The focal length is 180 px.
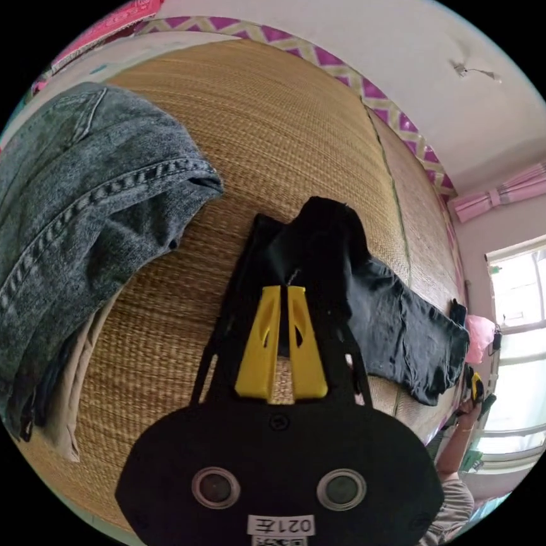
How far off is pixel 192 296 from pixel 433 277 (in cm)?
88.3

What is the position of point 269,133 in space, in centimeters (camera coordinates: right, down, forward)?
(-1.2, -30.2, 31.9)

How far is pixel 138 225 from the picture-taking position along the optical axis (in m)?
0.114

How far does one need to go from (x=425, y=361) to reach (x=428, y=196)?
124.8 centimetres

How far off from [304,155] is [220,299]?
34.6 cm

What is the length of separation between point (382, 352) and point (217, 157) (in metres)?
0.473

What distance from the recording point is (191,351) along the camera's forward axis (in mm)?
178

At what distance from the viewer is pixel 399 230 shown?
470mm

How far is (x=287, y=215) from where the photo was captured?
11.08 inches

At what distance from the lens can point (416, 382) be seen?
0.355 metres

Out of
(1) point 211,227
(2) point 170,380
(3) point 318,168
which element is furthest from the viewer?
(3) point 318,168

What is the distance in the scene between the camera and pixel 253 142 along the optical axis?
293 millimetres

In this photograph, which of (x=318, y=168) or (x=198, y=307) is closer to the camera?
(x=198, y=307)

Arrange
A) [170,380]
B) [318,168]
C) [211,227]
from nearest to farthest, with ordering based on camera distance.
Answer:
[170,380] → [211,227] → [318,168]

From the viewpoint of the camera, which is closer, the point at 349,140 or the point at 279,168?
the point at 279,168

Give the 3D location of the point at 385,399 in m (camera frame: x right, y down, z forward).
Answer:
(0.251, 0.283, 0.287)

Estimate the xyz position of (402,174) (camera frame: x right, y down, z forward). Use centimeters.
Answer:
(66.5, -53.4, 70.1)

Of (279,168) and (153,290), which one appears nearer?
(153,290)

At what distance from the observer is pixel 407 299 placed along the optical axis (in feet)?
1.248

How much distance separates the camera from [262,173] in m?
0.282

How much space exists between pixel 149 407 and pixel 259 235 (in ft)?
0.852

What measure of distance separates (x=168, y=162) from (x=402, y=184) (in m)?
0.940

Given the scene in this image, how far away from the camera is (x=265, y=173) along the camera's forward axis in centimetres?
28.4
